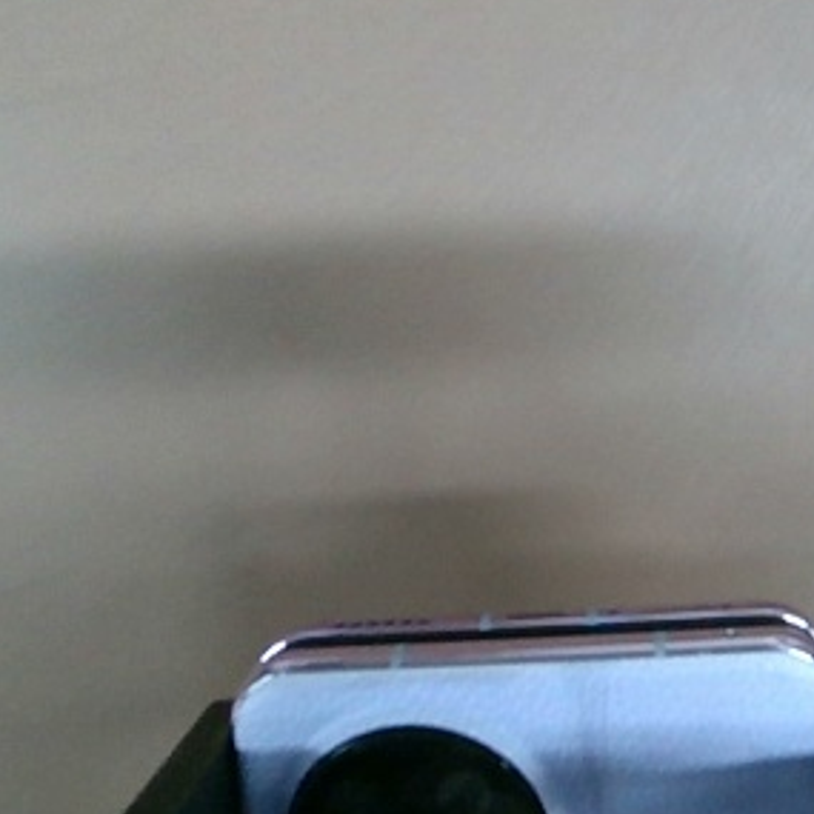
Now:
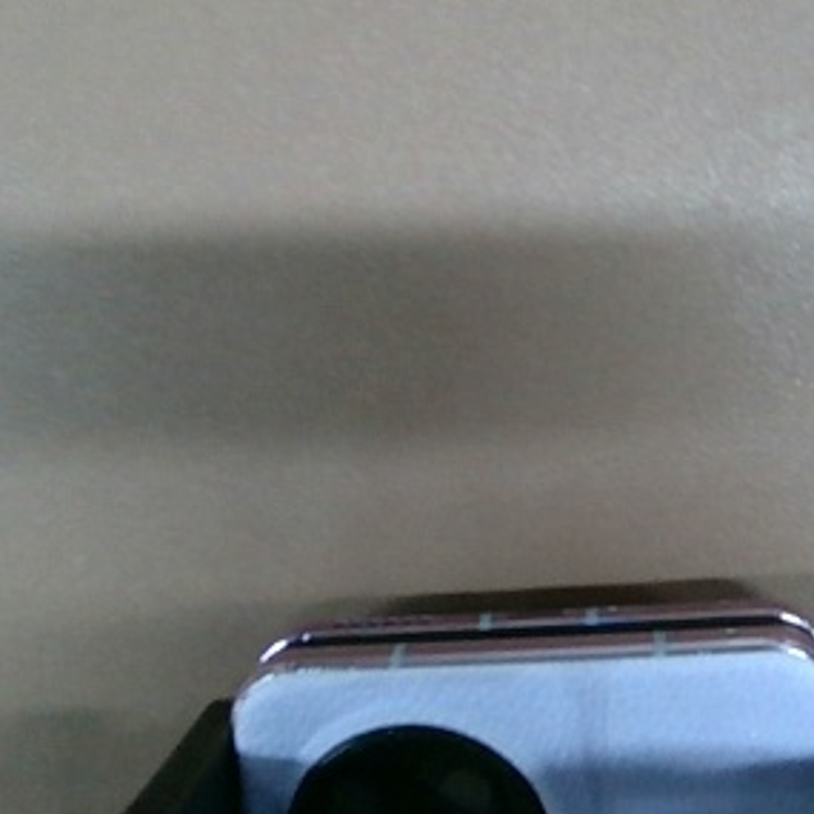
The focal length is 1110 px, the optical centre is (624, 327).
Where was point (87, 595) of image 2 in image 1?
[747, 342]
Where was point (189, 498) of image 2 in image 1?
[809, 280]
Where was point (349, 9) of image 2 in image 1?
out of view
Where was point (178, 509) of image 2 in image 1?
[803, 287]
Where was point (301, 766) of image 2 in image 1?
moved
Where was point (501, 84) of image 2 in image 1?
out of view
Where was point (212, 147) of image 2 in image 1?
out of view
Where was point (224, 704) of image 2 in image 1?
on the gripper
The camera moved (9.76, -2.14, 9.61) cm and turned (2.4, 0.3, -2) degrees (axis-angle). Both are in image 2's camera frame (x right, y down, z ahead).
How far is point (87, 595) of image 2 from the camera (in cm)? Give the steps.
Match in image 1: (747, 342)
Lens distortion: small
With the camera's turn undone = (747, 342) rotated by (-2.4, -0.3, 2) degrees = (740, 393)
Disparity in x = 740 - 87 = 653 px
Pixels from centre = 740 - 624 = 116 px
Depth = (focal length × move right - pixels from centre × move ahead) / disparity = (1110 × 9.76 - 116 × 9.61) / 653 = (10833.6 - 1114.76) / 653 = 9718.84 / 653 = 14.9 cm
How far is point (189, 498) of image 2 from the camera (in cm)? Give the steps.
Match in image 1: (809, 280)
Lens distortion: small
With the camera's turn undone = (809, 280) rotated by (-2.4, -0.3, 2) degrees = (804, 333)
Disparity in x = 804 - 189 = 615 px
Pixels from centre = 804 - 624 = 180 px
Depth = (focal length × move right - pixels from centre × move ahead) / disparity = (1110 × 9.76 - 180 × 9.61) / 615 = (10833.6 - 1729.8) / 615 = 9103.8 / 615 = 14.8 cm
